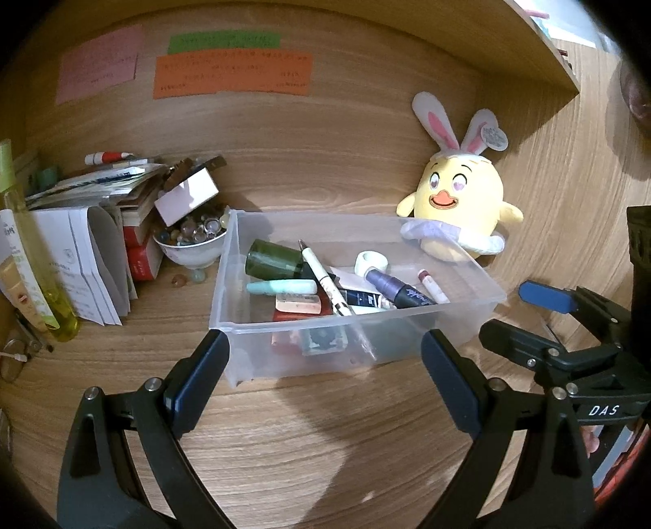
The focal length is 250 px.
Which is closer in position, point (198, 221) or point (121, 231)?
point (121, 231)

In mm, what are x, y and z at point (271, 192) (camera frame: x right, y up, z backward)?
(-78, 103, -349)

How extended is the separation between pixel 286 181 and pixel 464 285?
0.276 metres

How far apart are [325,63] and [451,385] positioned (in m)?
0.369

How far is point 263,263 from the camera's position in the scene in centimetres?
24.8

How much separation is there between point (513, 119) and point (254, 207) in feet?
1.498

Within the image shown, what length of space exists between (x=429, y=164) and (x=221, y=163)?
1.053ft

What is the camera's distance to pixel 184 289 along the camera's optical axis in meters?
0.258

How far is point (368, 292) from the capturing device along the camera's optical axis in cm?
27.4

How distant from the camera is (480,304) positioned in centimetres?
18.8

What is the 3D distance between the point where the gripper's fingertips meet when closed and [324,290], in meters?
0.121

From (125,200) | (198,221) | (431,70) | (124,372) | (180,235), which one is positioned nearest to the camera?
(124,372)

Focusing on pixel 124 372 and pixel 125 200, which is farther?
pixel 125 200

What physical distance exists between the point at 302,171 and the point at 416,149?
0.203m

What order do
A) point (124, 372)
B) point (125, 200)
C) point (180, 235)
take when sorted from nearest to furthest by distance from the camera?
1. point (124, 372)
2. point (125, 200)
3. point (180, 235)

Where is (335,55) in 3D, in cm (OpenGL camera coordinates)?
(1.4, 28.5, -25.5)

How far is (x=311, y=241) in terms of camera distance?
29.9 centimetres

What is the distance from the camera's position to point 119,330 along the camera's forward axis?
7.46 inches

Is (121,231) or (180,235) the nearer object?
(121,231)

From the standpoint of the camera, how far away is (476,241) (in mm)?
288

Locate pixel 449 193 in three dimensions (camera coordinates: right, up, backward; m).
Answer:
(0.179, 0.101, -0.318)

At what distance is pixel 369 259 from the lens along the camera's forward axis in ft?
1.019

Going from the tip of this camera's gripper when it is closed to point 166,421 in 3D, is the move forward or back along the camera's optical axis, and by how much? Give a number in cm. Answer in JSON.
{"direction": "back", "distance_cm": 8.3}

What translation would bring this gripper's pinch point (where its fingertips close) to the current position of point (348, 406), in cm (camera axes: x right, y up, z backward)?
(1.9, -8.0, -4.6)

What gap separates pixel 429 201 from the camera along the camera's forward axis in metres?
0.347

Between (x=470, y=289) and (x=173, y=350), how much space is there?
315mm

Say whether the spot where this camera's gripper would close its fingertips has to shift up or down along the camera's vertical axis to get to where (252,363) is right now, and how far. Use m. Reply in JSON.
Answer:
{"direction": "down", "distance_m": 0.038}
